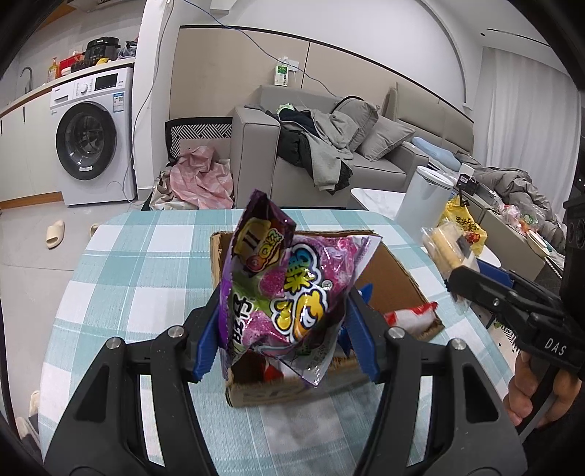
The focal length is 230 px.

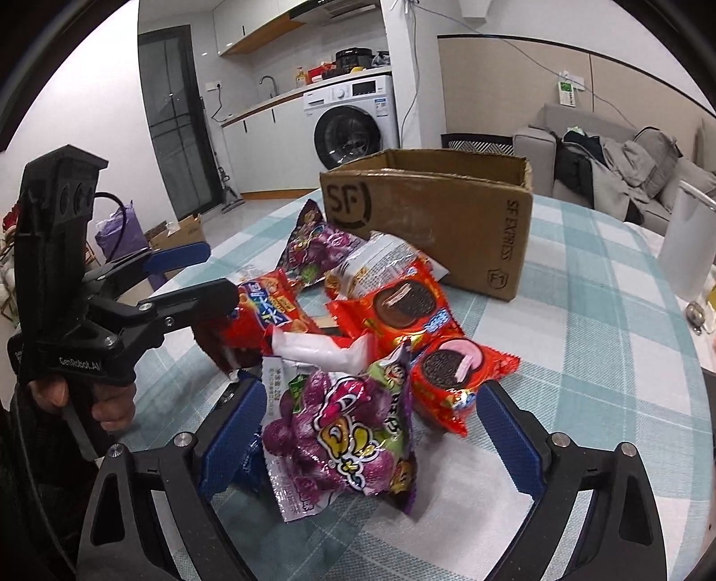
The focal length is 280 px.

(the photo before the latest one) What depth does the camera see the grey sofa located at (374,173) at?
about 138.5 centimeters
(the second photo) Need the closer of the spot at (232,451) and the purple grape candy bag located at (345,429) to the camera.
the spot at (232,451)
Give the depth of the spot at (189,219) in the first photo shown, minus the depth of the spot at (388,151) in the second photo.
8.3 centimeters
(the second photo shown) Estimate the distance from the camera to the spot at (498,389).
about 9.3 centimeters
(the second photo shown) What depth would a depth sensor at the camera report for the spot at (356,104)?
about 126.2 centimeters
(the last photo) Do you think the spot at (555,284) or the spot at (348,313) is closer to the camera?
the spot at (348,313)
